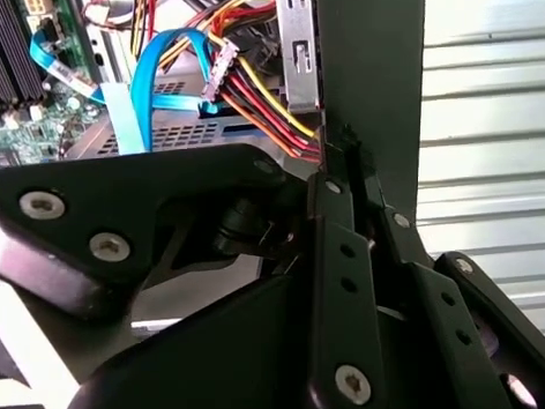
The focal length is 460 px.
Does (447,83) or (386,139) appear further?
(447,83)

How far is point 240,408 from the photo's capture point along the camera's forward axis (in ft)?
0.21

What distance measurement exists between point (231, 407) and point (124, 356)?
0.02 metres

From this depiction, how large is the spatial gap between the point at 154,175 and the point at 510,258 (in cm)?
41.6

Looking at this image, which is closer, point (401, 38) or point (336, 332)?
point (336, 332)

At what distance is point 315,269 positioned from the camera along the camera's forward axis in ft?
0.28

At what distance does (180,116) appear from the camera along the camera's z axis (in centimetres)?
25.6

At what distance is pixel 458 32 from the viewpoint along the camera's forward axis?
310 millimetres

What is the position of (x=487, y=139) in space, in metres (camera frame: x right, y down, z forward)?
(0.173, -0.053, 0.354)

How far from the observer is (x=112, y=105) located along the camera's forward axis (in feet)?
0.43

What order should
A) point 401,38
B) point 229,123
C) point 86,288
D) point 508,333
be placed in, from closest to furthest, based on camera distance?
point 86,288 → point 508,333 → point 401,38 → point 229,123

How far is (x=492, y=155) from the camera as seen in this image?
0.36 metres

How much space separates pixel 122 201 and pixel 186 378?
0.04 meters

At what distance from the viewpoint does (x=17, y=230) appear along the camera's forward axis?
0.229 feet

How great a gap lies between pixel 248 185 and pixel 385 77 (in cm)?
7.6

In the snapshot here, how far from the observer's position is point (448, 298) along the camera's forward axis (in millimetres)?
95

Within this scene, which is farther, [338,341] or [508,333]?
[508,333]

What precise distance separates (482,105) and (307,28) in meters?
0.24

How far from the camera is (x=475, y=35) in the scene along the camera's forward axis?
310 mm

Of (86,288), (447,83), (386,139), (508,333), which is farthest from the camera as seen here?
(447,83)

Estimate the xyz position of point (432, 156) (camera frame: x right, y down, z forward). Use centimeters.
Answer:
(13.1, -3.9, 36.5)

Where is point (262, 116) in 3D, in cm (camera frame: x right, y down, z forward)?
(-0.3, -3.3, 16.9)

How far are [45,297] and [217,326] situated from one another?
2.6 centimetres
